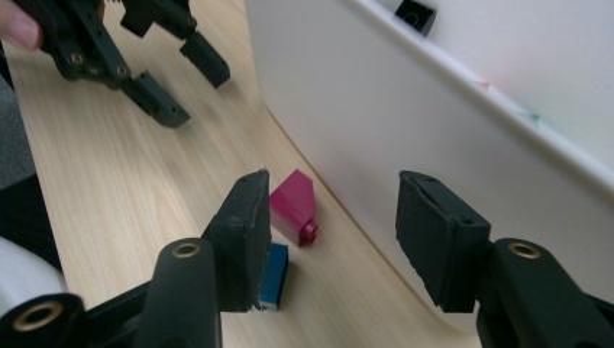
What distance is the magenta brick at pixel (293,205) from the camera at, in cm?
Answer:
19.0 cm.
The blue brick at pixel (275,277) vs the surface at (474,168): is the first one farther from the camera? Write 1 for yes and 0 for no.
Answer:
1
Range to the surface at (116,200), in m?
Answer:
0.221 m.
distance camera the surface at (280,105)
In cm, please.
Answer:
22.5 cm.
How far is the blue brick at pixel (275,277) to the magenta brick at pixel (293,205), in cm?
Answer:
4.3 cm.
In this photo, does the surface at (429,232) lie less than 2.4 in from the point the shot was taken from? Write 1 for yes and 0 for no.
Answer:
0
